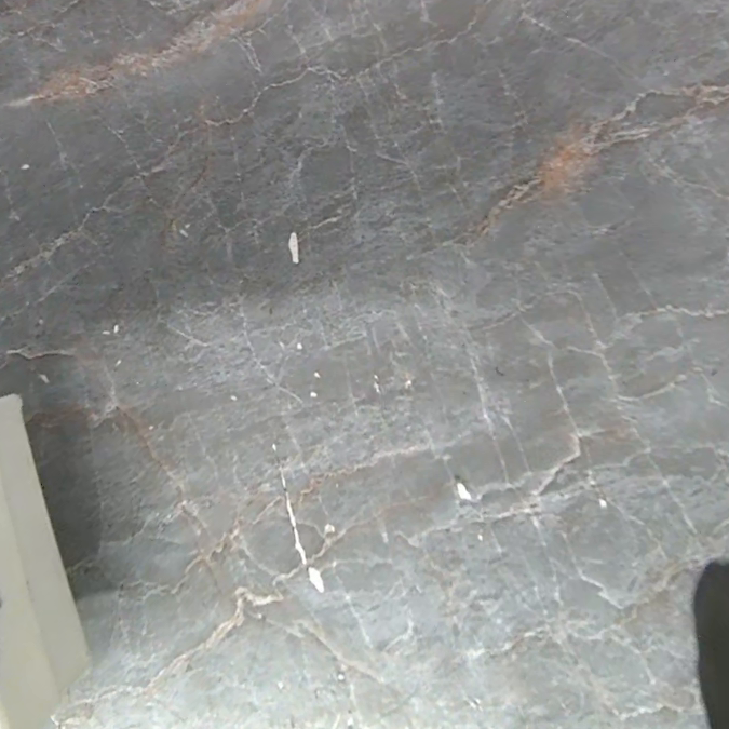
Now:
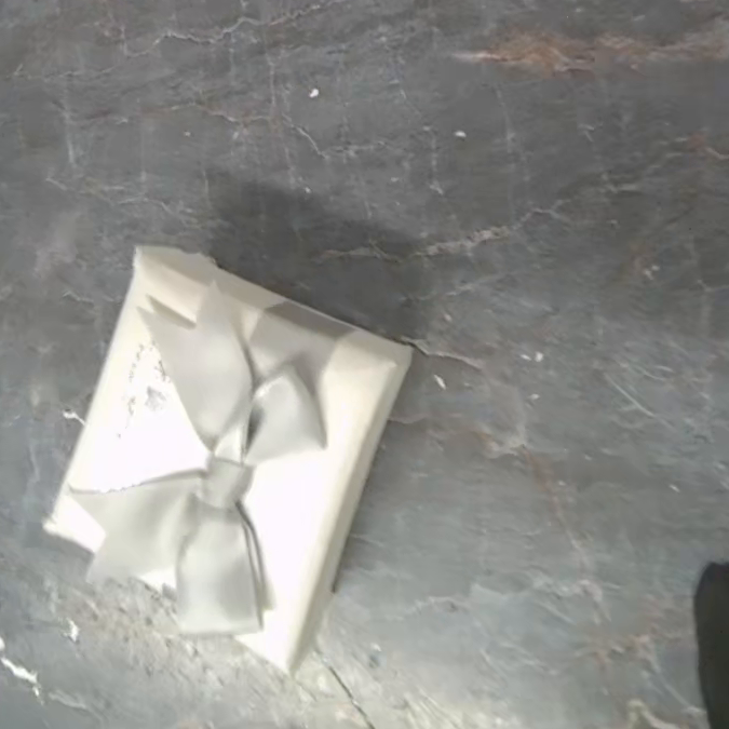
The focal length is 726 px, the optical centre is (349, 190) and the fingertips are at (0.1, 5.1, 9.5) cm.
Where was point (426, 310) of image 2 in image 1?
[22, 321]
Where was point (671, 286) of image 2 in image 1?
[201, 236]
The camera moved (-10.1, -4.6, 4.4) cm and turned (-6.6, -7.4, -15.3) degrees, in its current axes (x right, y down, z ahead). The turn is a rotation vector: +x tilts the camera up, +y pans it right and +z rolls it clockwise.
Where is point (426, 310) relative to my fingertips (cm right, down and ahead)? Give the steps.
Match in image 1: (22, 321)
Lens distortion: small
With the camera's turn undone = (22, 321) rotated by (6.6, 7.4, 15.3) degrees = (120, 159)
Disparity in x = 120 - 426 = -306 px
Pixels from centre = 120 - 349 = -229 px
Depth = (focal length * move right - pixels from centre * move ahead) / disparity = (726 * (-10.1) - (-229) * 4.4) / (-306) = (-7332.6 - (-1007.6)) / (-306) = -6325 / (-306) = 20.7 cm
Right of the camera: about 2.2 cm
Down from the camera: about 3.2 cm
Offset = (right, down, depth) - fingertips = (2.2, 3.2, 20.7) - (0.1, 5.1, 9.5) = (2.1, -1.9, 11.2) cm
Between the fingers? no
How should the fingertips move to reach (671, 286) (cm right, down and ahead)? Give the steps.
Match in image 1: (201, 236)
Lens distortion: small
With the camera's turn undone = (201, 236) rotated by (6.6, 7.4, 15.3) degrees = (300, 125)
Disparity in x = 300 - 671 = -371 px
Pixels from centre = 300 - 349 = -49 px
Depth = (focal length * move right - pixels from centre * move ahead) / disparity = (726 * (-10.1) - (-49) * 4.4) / (-371) = (-7332.6 - (-215.6)) / (-371) = -7117 / (-371) = 19.2 cm
Right of the camera = (x - centre x) * depth / focal length = (671 - 349) * 19.2 / 726 = 8.5 cm
Down from the camera = (y - centre y) * depth / focal length = (286 - 190) * 19.2 / 726 = 2.5 cm
Offset = (right, down, depth) - fingertips = (8.5, 2.5, 19.2) - (0.1, 5.1, 9.5) = (8.4, -2.6, 9.7) cm
Between the fingers? no
